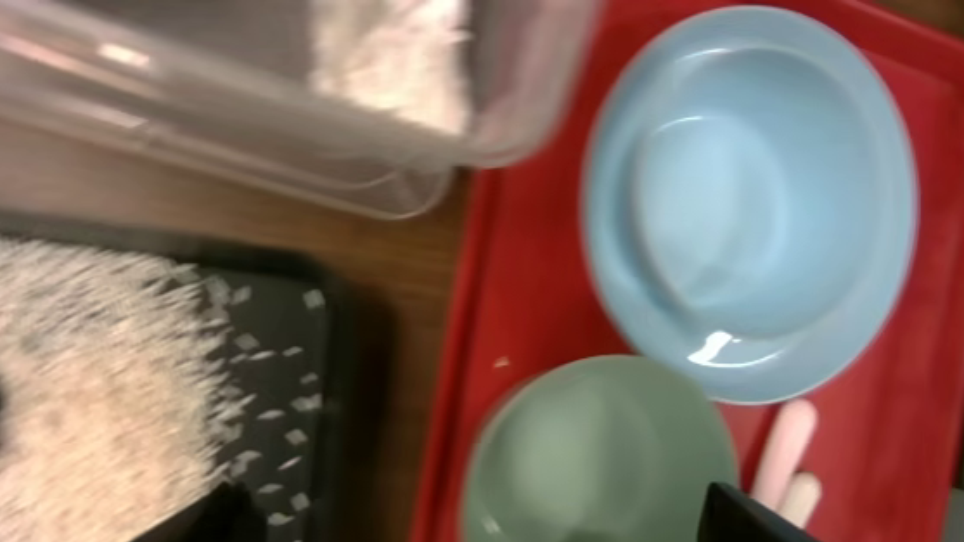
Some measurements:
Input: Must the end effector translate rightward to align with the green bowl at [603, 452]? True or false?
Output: true
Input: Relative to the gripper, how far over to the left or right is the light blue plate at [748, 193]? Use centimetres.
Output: 13.3 cm right
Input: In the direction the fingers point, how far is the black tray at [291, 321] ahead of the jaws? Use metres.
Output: 0.135 m
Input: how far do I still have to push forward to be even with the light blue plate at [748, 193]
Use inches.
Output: 8.1 in
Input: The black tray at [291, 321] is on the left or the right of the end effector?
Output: left
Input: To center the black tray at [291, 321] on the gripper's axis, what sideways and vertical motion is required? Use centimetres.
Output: 7.8 cm left, 3.2 cm down
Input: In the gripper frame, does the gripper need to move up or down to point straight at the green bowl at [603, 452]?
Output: down
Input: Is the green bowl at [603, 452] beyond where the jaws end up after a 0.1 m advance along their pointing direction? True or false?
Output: true
